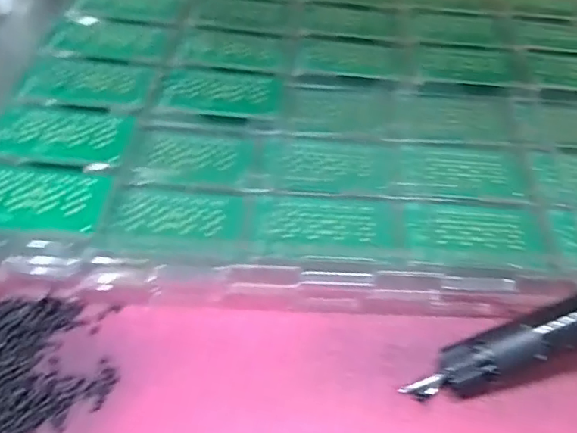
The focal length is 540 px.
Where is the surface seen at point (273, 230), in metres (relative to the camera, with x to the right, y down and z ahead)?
(-0.010, 0.010, 0.413)

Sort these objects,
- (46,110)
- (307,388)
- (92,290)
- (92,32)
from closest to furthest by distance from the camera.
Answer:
(307,388), (92,290), (46,110), (92,32)

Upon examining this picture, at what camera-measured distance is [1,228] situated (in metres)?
0.39

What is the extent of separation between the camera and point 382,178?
448mm

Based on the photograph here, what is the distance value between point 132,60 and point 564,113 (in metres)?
0.41

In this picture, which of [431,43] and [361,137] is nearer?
[361,137]

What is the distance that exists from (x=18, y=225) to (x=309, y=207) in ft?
0.67

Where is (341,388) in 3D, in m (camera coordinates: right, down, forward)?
(0.036, 0.115, 0.361)

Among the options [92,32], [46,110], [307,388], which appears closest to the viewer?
[307,388]

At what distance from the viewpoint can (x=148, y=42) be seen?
1.780ft

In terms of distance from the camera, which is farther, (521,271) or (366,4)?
(366,4)

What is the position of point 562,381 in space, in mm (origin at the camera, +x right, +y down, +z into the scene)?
(191, 114, 358)

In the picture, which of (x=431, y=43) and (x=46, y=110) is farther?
(x=431, y=43)

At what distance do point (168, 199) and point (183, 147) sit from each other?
5.7 centimetres

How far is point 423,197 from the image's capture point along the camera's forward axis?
0.43 m

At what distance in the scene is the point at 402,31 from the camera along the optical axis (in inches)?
22.56

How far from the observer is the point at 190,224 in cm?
42.0

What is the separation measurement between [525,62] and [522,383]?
13.06 inches

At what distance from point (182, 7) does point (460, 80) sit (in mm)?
305

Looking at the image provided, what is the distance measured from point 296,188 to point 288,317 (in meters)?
0.11

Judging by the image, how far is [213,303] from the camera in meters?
0.39

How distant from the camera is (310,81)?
51.5cm

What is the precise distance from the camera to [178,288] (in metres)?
0.39
